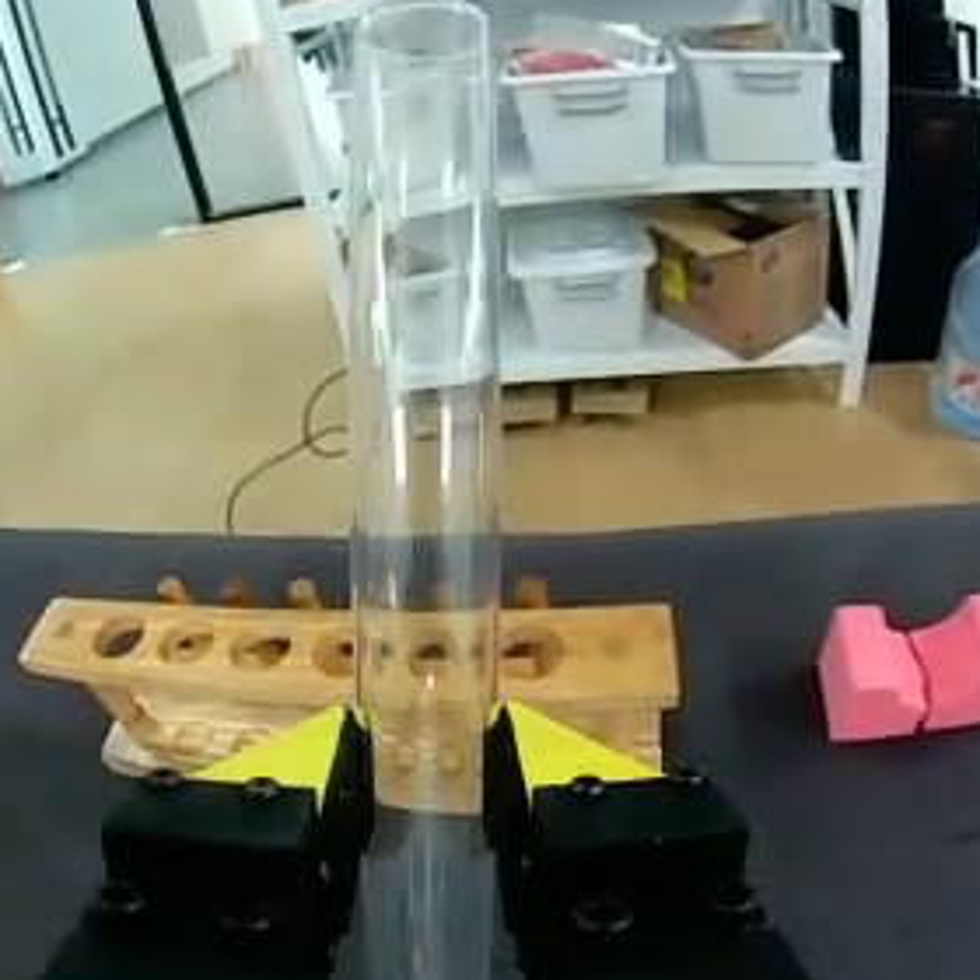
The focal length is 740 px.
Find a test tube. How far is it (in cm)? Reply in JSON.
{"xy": [418, 197], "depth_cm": 11.1}
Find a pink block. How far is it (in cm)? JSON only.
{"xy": [971, 659], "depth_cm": 23.1}
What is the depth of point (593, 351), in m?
1.580
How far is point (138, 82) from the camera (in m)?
3.060
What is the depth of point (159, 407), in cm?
210.6
